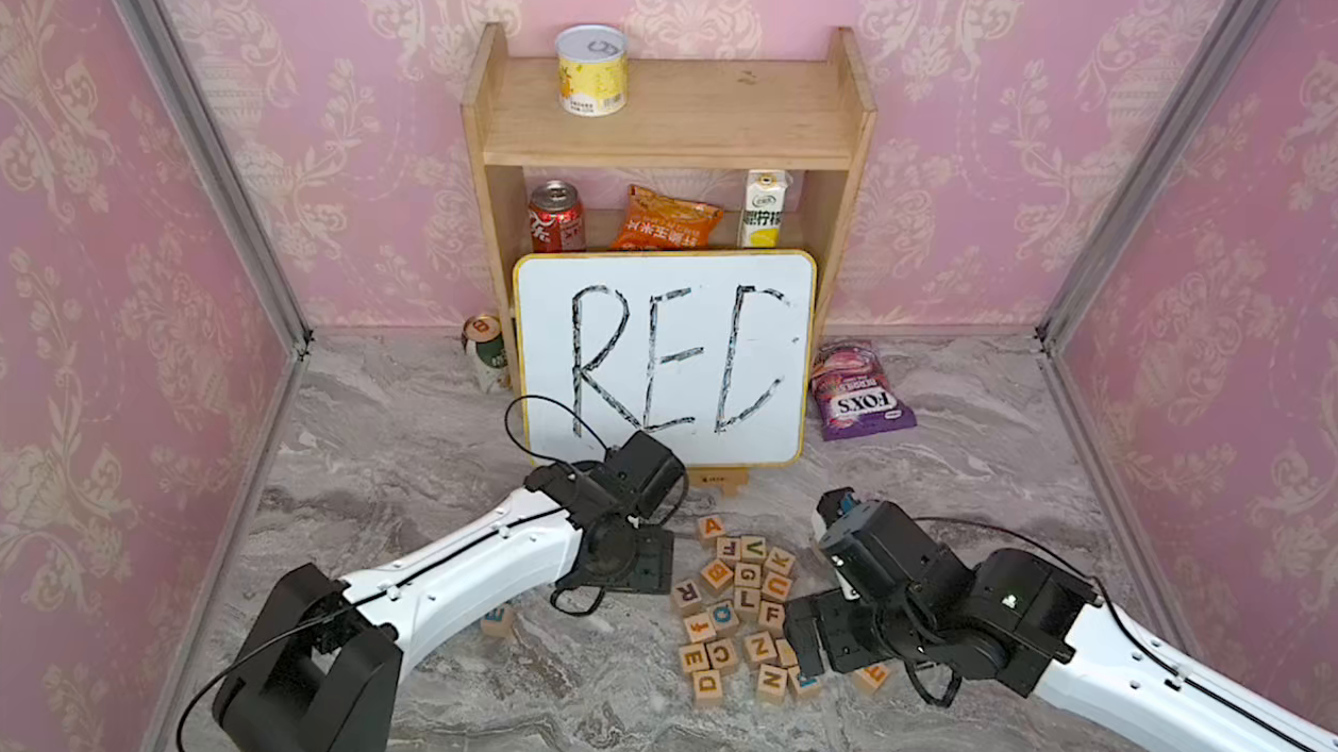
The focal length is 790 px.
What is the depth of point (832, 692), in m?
0.879
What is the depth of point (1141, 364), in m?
1.064
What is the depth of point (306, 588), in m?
0.475
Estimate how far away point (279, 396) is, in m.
1.220
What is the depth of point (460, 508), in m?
1.036
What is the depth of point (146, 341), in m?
0.902
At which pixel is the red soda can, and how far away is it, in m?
(555, 209), 0.912 m
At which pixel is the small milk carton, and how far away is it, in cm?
(766, 193), 89.6 cm
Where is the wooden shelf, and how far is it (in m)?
(815, 118), 0.842 m
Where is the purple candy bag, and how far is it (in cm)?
(855, 395), 110.8 cm
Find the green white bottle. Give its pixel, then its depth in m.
(484, 338), 1.074 m
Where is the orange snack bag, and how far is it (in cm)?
(650, 220), 99.5 cm
